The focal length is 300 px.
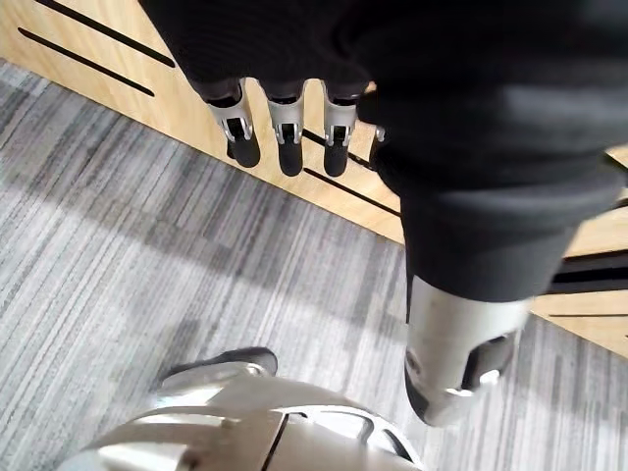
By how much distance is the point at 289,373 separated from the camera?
0.58 m

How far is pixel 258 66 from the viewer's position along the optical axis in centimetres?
8.3

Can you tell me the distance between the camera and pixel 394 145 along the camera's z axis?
6.7cm

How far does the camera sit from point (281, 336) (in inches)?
23.21

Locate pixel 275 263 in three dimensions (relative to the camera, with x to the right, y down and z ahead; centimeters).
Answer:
(-9.8, 3.9, 61.4)

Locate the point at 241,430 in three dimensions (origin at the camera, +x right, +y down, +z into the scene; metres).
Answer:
(-0.052, 0.119, 0.191)

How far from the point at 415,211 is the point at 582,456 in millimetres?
1161

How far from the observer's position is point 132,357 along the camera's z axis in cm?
49.2

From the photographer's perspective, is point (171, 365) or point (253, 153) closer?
point (253, 153)

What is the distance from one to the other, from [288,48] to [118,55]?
501mm

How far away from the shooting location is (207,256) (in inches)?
22.47

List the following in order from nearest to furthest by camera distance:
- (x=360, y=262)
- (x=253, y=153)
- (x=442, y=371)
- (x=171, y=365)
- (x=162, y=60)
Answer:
(x=442, y=371) → (x=253, y=153) → (x=162, y=60) → (x=171, y=365) → (x=360, y=262)

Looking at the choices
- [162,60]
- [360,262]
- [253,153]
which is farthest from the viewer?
[360,262]

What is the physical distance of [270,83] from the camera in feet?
0.40

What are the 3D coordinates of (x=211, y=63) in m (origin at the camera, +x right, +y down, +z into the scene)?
(-0.032, -0.053, 0.086)

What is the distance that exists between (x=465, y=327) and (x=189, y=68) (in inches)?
4.32

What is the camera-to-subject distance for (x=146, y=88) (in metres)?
0.47

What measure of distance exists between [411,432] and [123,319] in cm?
61.6

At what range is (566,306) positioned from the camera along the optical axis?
72.3 cm

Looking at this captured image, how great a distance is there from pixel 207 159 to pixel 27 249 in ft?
1.07

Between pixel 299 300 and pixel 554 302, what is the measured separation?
61.7cm

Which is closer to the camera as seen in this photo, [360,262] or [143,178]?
[143,178]

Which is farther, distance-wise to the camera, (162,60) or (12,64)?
(12,64)
